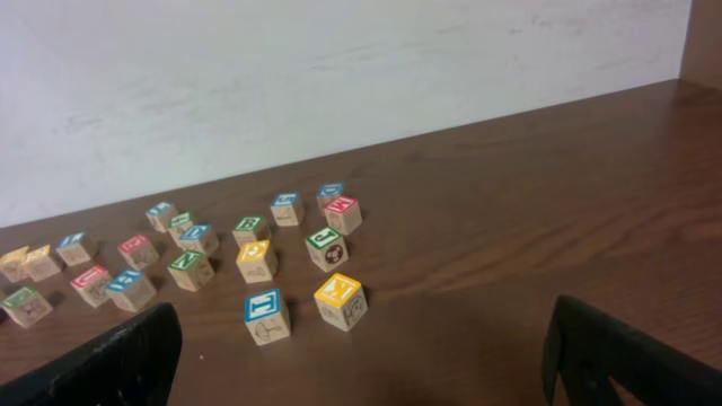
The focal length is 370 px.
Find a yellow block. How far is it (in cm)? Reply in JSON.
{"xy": [340, 288], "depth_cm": 30.2}
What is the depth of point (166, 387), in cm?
8.8
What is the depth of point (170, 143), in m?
0.60
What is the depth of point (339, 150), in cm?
63.0
